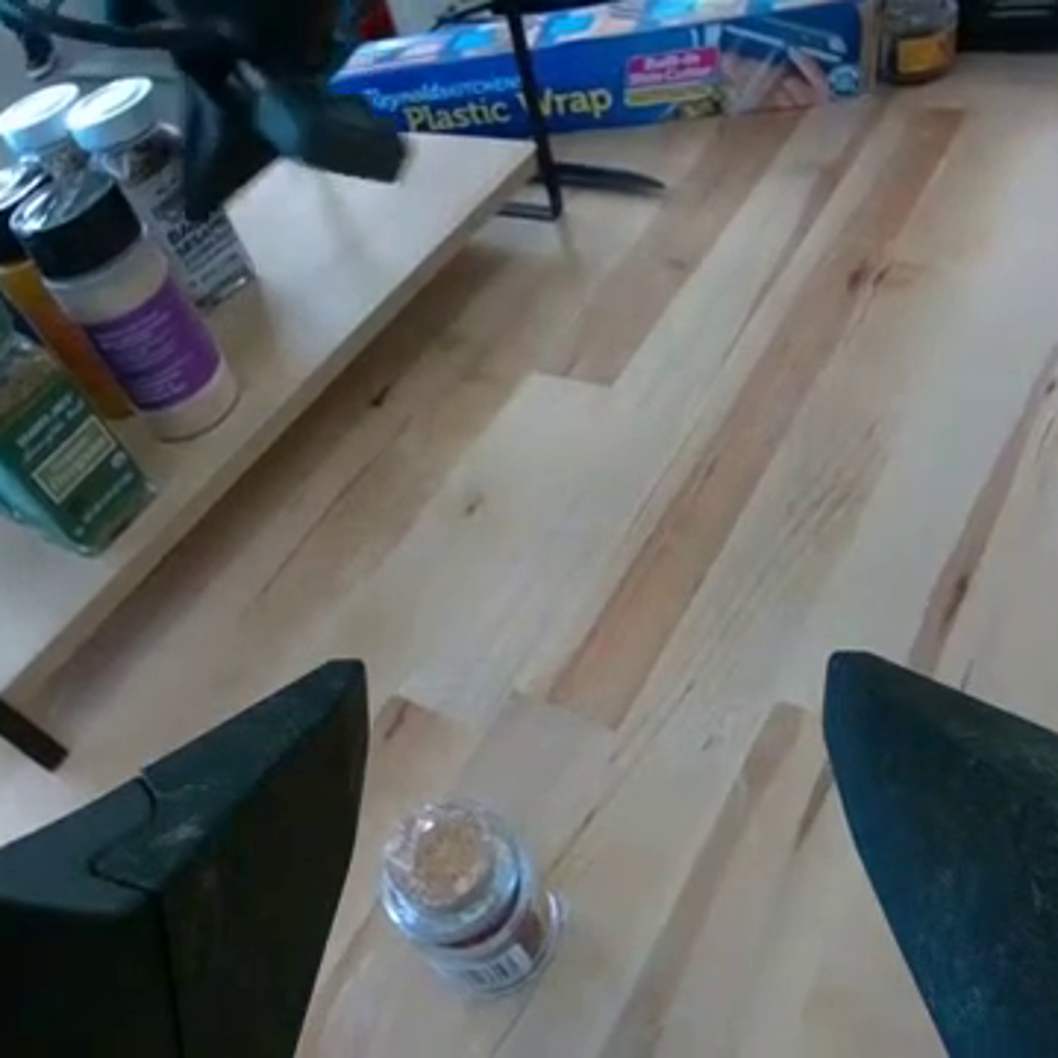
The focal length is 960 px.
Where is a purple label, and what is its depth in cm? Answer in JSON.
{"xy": [154, 342], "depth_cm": 40.0}
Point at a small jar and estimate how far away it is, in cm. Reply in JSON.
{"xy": [95, 254], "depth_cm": 37.0}
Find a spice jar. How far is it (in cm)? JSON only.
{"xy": [133, 145], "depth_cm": 42.9}
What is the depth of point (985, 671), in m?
0.31
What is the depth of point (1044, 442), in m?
0.36
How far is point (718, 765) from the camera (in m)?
0.31
